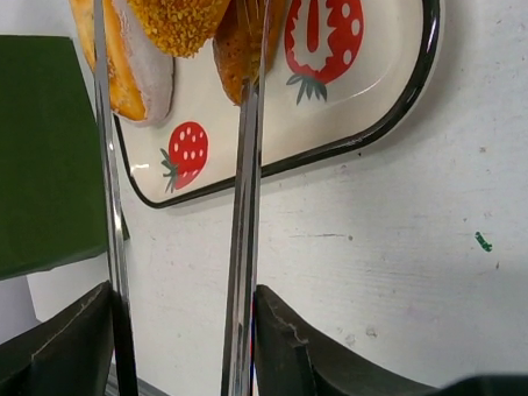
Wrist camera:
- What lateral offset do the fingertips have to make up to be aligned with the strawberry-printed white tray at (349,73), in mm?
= 70 to the right
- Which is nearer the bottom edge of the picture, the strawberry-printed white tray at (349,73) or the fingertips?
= the fingertips
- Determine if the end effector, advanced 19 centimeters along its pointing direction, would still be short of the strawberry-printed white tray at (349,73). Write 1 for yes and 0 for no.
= 0
